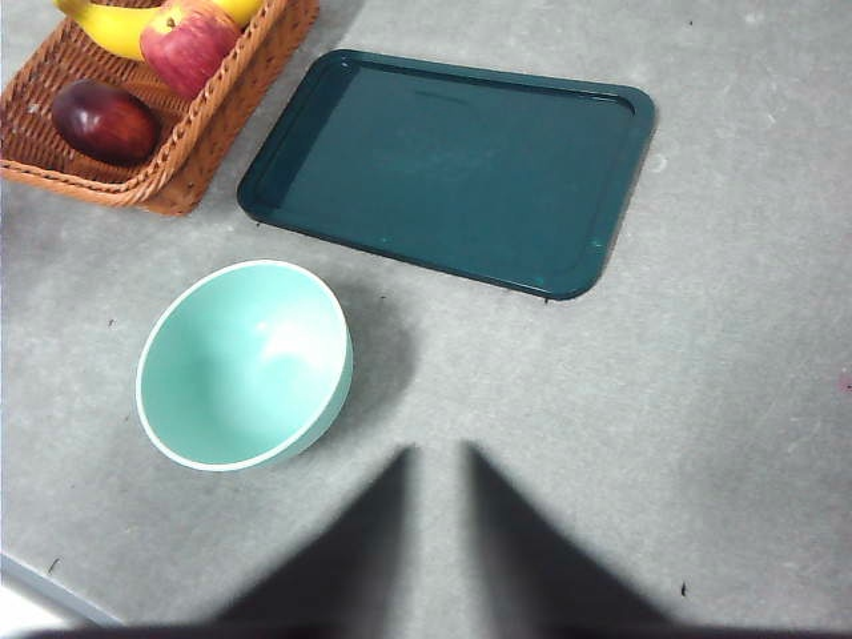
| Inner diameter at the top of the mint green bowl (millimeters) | 113 |
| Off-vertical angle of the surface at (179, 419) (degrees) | 27 |
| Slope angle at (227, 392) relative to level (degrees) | 43 |
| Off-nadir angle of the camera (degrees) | 29 |
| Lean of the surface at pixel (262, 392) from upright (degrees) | 90 |
